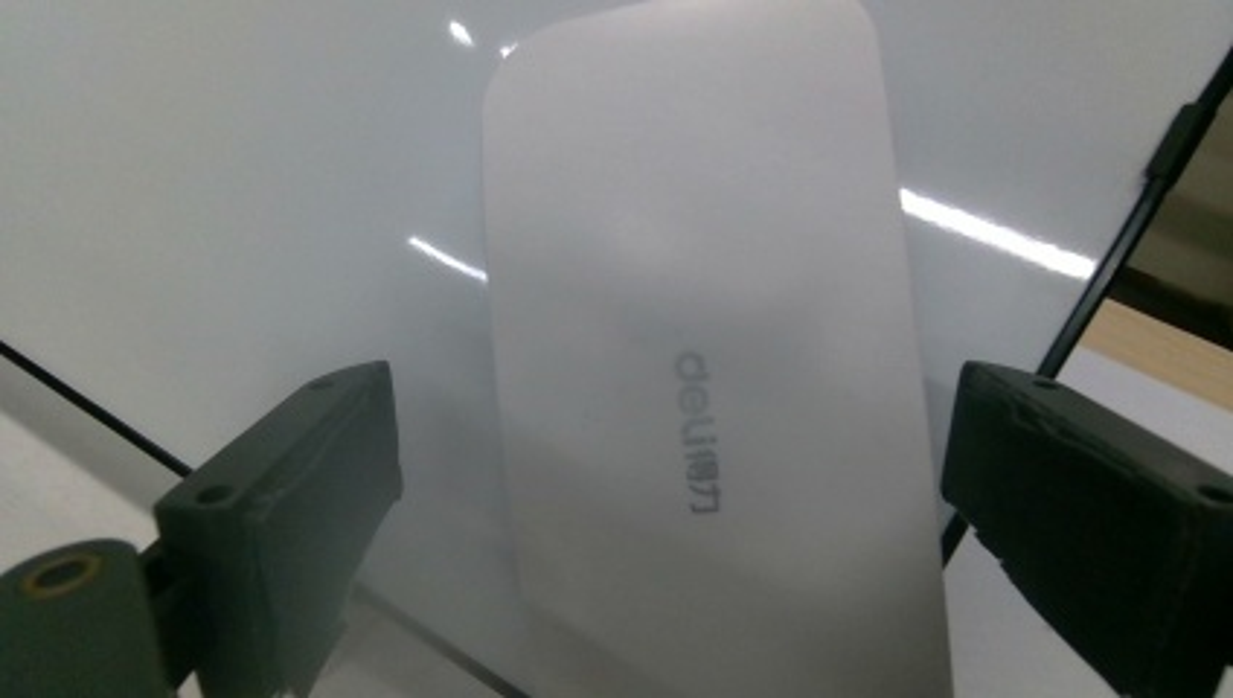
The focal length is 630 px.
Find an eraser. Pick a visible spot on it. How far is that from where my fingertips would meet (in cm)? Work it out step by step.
Where the fingertips would meet: pixel (665, 385), depth ≈ 11.2 cm
Eraser: pixel (699, 292), depth ≈ 11.1 cm
Ahead = object depth - fingertip depth = 11.1 - 11.2 = -0.1 cm
Right of the fingertips ≈ 0.6 cm
Down from the fingertips ≈ -1.6 cm
Straight-line distance = √(ahead² + right² + down²) = √((-0.1)² + 0.6² + (-1.6)²) = 1.7 cm
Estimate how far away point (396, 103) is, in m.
0.13
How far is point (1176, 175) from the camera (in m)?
0.10
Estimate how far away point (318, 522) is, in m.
0.07
